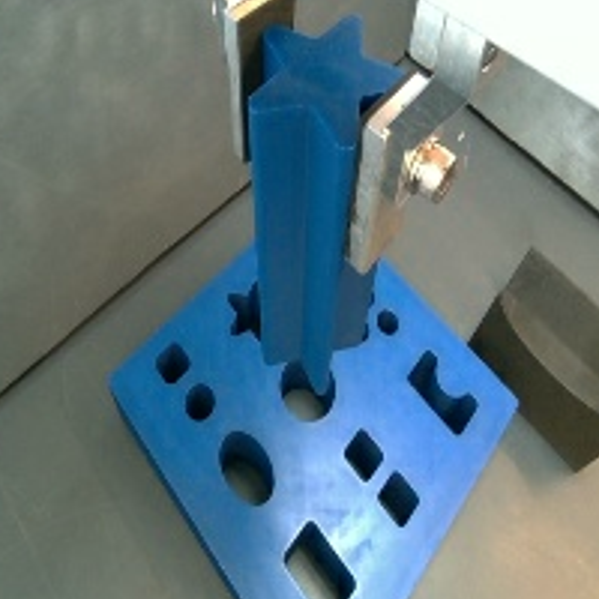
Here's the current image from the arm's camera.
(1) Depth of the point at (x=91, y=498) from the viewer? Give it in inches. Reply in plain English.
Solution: That's 14.1 inches.
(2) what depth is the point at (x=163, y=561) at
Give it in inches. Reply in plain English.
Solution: Approximately 13.6 inches.
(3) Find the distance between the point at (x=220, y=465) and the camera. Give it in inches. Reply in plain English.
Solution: About 13.0 inches.
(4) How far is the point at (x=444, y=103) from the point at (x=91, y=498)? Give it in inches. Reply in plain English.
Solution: They're about 13.9 inches apart.
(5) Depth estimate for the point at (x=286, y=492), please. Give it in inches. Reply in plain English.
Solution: Maybe 12.9 inches.
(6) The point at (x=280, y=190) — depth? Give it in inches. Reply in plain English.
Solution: The point at (x=280, y=190) sits about 5.1 inches away.
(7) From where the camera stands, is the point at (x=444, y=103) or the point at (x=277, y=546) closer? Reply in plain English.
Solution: Pretty sure it's the point at (x=444, y=103).
